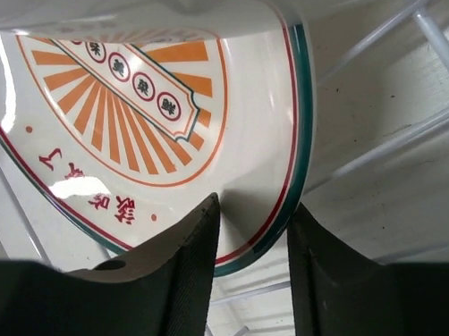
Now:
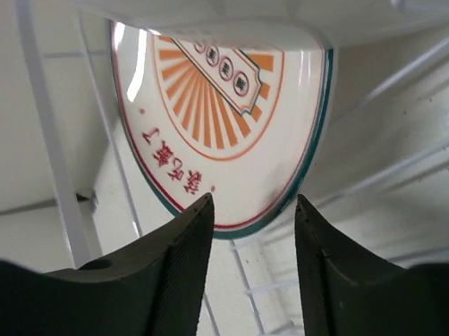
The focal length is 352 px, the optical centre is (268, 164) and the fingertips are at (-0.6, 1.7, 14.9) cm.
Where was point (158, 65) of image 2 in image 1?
[36, 70]
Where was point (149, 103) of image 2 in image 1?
[37, 117]
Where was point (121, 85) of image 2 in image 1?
out of view
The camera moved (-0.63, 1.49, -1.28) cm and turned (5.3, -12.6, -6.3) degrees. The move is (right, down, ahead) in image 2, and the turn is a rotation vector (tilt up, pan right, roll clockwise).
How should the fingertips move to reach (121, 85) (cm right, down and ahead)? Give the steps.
Match in image 1: out of view, so can't triangulate
Depth: about 22.1 cm
Right of the camera = (x - centre x) * depth / focal length = (121 - 268) * 22.1 / 352 = -9.2 cm
Down from the camera = (y - centre y) * depth / focal length = (85 - 164) * 22.1 / 352 = -5.0 cm
Offset = (right, down, depth) - fingertips = (-9.2, -5.0, 22.1) - (-0.6, 1.7, 14.9) = (-8.6, -6.7, 7.2) cm
Would closing now pinch that exact spot? no
